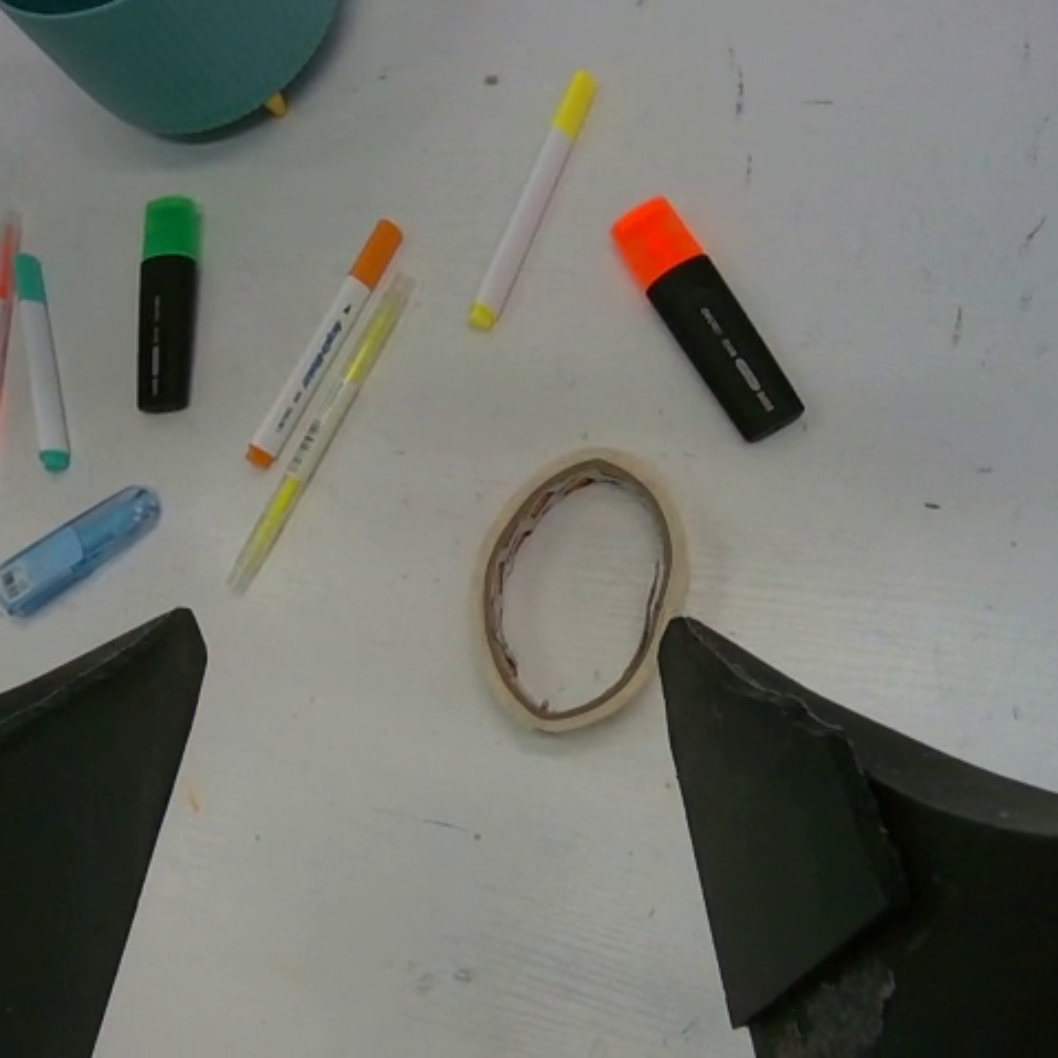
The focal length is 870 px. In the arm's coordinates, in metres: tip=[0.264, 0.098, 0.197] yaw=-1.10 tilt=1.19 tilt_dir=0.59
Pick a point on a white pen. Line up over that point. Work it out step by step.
White pen: pixel (51, 424)
Spot straight below the gripper: (584, 715)
Offset right in the picture ~ -0.251 m
Offset up in the picture ~ 0.141 m
Picture right, in the arm's axes = (cos(yaw), sin(yaw)) = (cos(-1.10), sin(-1.10)) = (0.454, -0.891)
Picture up, in the arm's axes = (-sin(yaw), cos(yaw)) = (0.891, 0.454)
Move = offset right * picture right + offset up * picture up = -0.251 * (0.454, -0.891) + 0.141 * (0.891, 0.454) = (0.012, 0.288) m
Target = tip + move = (0.264, 0.098) + (0.012, 0.288) = (0.276, 0.386) m
Length of the move = sqrt(0.012**2 + 0.288**2) = 0.288 m
Lined up before the move (within 0.02 m)? 0.288 >= 0.02, so no
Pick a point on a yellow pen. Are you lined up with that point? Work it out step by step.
Yellow pen: pixel (316, 441)
Spot straight below the gripper: (584, 715)
Offset right in the picture ~ -0.111 m
Offset up in the picture ~ 0.117 m
Picture right, in the arm's axes = (cos(yaw), sin(yaw)) = (cos(-1.10), sin(-1.10)) = (0.454, -0.891)
Picture up, in the arm's axes = (-sin(yaw), cos(yaw)) = (0.891, 0.454)
Move = offset right * picture right + offset up * picture up = -0.111 * (0.454, -0.891) + 0.117 * (0.891, 0.454) = (0.054, 0.152) m
Target = tip + move = (0.264, 0.098) + (0.054, 0.152) = (0.318, 0.250) m
Length of the move = sqrt(0.054**2 + 0.152**2) = 0.161 m
Lined up (within 0.02 m)? 0.161 >= 0.02, so no
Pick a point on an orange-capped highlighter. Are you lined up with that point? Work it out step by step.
Orange-capped highlighter: pixel (682, 285)
Spot straight below the gripper: (584, 715)
Offset right in the picture ~ 0.043 m
Offset up in the picture ~ 0.160 m
Picture right, in the arm's axes = (cos(yaw), sin(yaw)) = (cos(-1.10), sin(-1.10)) = (0.454, -0.891)
Picture up, in the arm's axes = (-sin(yaw), cos(yaw)) = (0.891, 0.454)
Move = offset right * picture right + offset up * picture up = 0.043 * (0.454, -0.891) + 0.160 * (0.891, 0.454) = (0.162, 0.034) m
Target = tip + move = (0.264, 0.098) + (0.162, 0.034) = (0.426, 0.132) m
Length of the move = sqrt(0.162**2 + 0.034**2) = 0.166 m
Lined up (within 0.02 m)? 0.166 >= 0.02, so no
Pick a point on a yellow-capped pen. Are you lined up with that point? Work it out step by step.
Yellow-capped pen: pixel (580, 93)
Spot straight below the gripper: (584, 715)
Offset right in the picture ~ 0.007 m
Offset up in the picture ~ 0.266 m
Picture right, in the arm's axes = (cos(yaw), sin(yaw)) = (cos(-1.10), sin(-1.10)) = (0.454, -0.891)
Picture up, in the arm's axes = (-sin(yaw), cos(yaw)) = (0.891, 0.454)
Move = offset right * picture right + offset up * picture up = 0.007 * (0.454, -0.891) + 0.266 * (0.891, 0.454) = (0.240, 0.115) m
Target = tip + move = (0.264, 0.098) + (0.240, 0.115) = (0.504, 0.213) m
Length of the move = sqrt(0.240**2 + 0.115**2) = 0.266 m
Lined up (within 0.02 m)? 0.266 >= 0.02, so no
